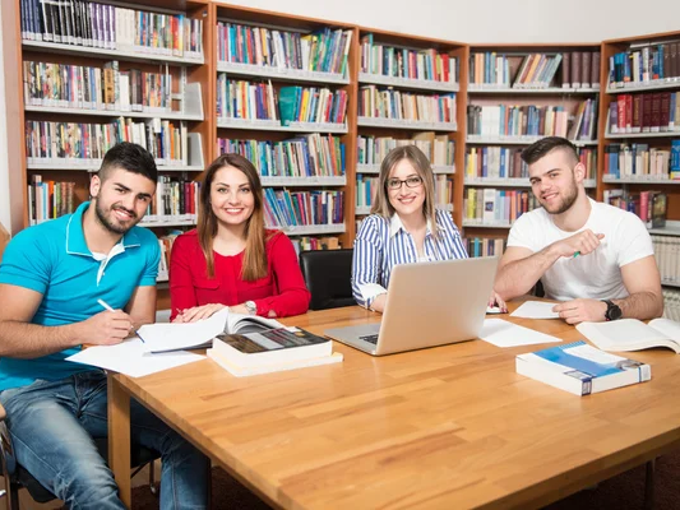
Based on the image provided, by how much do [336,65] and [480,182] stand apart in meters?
1.46

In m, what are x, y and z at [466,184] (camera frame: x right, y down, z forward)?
(0.96, -0.54, 5.12)

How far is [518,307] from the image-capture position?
226cm

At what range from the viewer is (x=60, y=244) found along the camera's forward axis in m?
1.87

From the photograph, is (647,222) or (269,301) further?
(647,222)

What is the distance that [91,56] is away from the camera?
3729 millimetres

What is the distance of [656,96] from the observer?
177 inches

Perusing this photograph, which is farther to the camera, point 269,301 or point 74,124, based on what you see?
point 74,124

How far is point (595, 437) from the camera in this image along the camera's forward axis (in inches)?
45.5

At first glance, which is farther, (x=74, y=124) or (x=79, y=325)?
(x=74, y=124)

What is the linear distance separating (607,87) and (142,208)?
3.80 meters

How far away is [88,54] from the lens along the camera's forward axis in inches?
143

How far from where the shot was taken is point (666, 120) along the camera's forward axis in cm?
445

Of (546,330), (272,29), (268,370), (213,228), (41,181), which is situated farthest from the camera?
(272,29)

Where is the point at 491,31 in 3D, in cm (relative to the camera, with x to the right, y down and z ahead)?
(122, -180, 543)

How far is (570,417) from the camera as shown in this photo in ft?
4.11

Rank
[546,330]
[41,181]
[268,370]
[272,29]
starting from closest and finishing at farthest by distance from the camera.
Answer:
[268,370]
[546,330]
[41,181]
[272,29]

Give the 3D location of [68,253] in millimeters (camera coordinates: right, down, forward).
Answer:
(-752, -5, 1871)

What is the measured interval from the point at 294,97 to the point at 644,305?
2670 millimetres

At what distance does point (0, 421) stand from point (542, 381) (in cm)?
121

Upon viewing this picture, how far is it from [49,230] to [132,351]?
50 centimetres

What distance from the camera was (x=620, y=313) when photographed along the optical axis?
2.04 meters

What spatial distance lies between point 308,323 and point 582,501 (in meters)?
1.27
